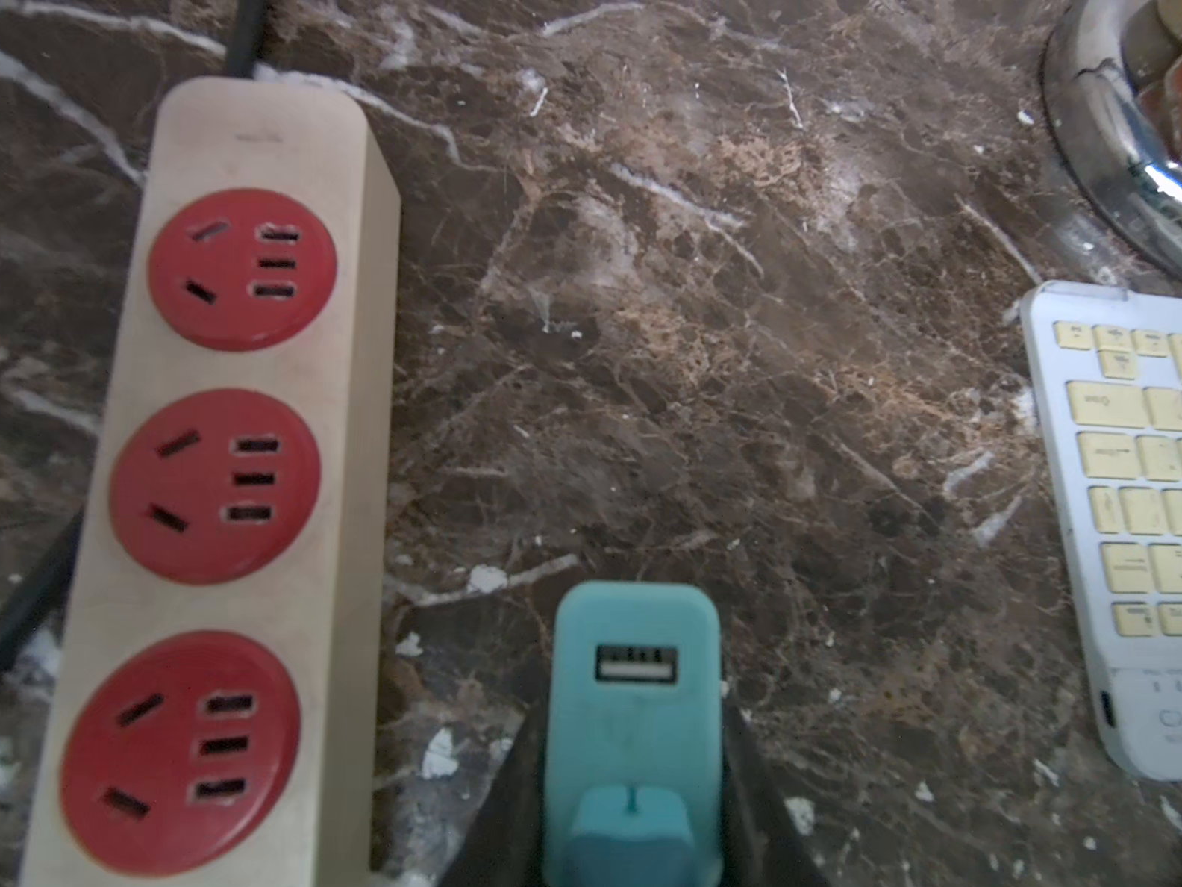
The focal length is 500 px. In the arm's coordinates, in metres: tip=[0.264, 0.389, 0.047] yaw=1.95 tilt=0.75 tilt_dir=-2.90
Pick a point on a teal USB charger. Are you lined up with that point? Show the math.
Teal USB charger: at (636, 701)
Spot straight below the gripper: (634, 730)
Offset right in the image ≈ -0.003 m
Offset up in the image ≈ 0.009 m
Image right, in the arm's axes = (cos(yaw), sin(yaw)) = (cos(1.95), sin(1.95)) = (-0.370, 0.929)
Image up, in the arm's axes = (-sin(yaw), cos(yaw)) = (-0.929, -0.370)
Move = offset right × image right + offset up × image up = -0.003 × (-0.370, 0.929) + 0.009 × (-0.929, -0.370) = (-0.007, -0.006) m
New position = tip + move = (0.264, 0.389) + (-0.007, -0.006) = (0.257, 0.383) m
Distance to move = √((-0.007)² + (-0.006)²) = 0.009 m
Lined up (within 0.02 m)? 0.009 < 0.02, so yes
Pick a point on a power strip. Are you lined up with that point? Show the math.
Power strip: at (208, 757)
Spot straight below the gripper: (634, 730)
Offset right in the image ≈ -0.076 m
Offset up in the image ≈ -0.003 m
Image right, in the arm's axes = (cos(yaw), sin(yaw)) = (cos(1.95), sin(1.95)) = (-0.370, 0.929)
Image up, in the arm's axes = (-sin(yaw), cos(yaw)) = (-0.929, -0.370)
Move = offset right × image right + offset up × image up = -0.076 × (-0.370, 0.929) + (-0.003) × (-0.929, -0.370) = (0.031, -0.069) m
New position = tip + move = (0.264, 0.389) + (0.031, -0.069) = (0.295, 0.320) m
Distance to move = √(0.031² + (-0.069)²) = 0.076 m
Lined up (within 0.02 m)? 0.076 ≥ 0.02, so no
